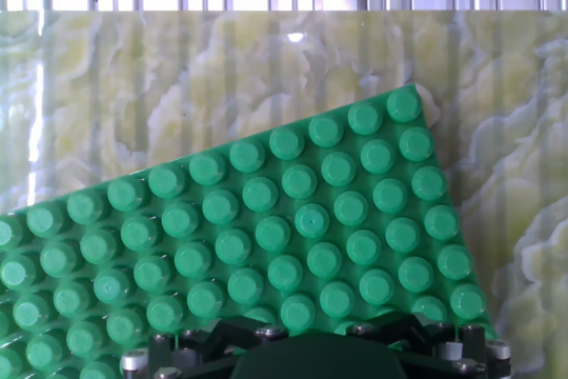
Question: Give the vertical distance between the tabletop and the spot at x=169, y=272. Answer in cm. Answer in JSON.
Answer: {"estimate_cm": 6.1}

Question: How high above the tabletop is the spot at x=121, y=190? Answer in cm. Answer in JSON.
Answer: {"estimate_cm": 6.5}

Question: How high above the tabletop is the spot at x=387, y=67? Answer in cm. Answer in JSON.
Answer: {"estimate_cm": 0.0}

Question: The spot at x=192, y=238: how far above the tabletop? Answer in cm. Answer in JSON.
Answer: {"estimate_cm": 5.5}

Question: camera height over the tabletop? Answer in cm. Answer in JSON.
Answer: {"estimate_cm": 42.4}

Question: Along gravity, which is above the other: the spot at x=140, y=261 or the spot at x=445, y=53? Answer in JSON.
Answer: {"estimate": "spot at x=140, y=261"}

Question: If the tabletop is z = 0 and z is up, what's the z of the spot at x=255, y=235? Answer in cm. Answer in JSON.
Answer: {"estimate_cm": 6.1}

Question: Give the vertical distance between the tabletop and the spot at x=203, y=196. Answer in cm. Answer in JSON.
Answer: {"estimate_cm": 5.7}

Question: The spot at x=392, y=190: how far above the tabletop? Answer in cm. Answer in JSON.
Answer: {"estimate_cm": 6.6}

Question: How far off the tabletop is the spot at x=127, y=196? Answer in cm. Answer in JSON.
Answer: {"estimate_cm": 6.5}

